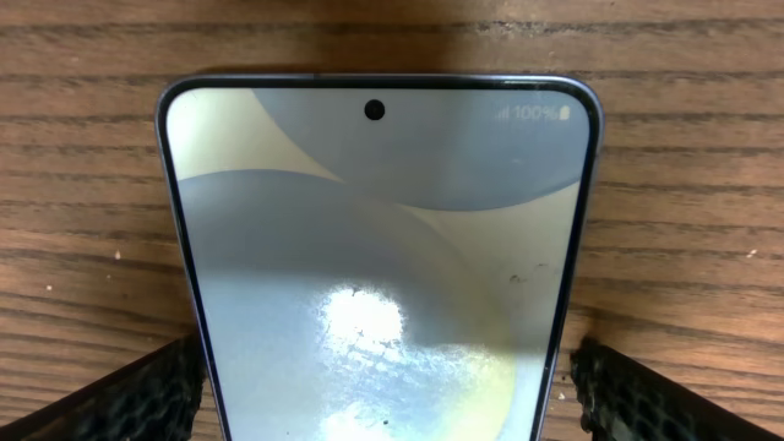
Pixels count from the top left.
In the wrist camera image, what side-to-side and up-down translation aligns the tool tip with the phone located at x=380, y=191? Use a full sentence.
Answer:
In the wrist camera view, aligning the jaws with the phone takes a move of 0.2 centimeters left and 4.4 centimeters up.
